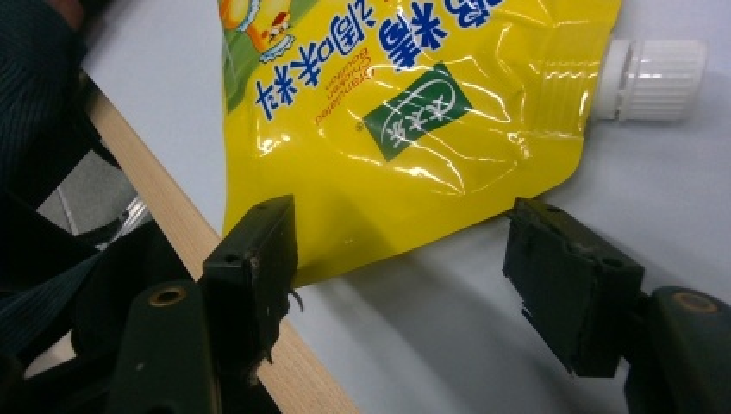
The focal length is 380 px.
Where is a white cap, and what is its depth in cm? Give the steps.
Pixel: (654, 69)
Opposite edges: (649, 42), (649, 119)
Apparent span = 119 - 42 = 77 px
Physical span ≈ 2.0 cm
Distance = focal length * physical span / apparent span = 380 * 2.0 / 77 = 9.9 cm
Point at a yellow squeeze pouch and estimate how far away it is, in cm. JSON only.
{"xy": [407, 104], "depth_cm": 13.2}
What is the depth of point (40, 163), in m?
0.309
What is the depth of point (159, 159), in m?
0.212
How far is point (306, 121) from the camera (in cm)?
15.4
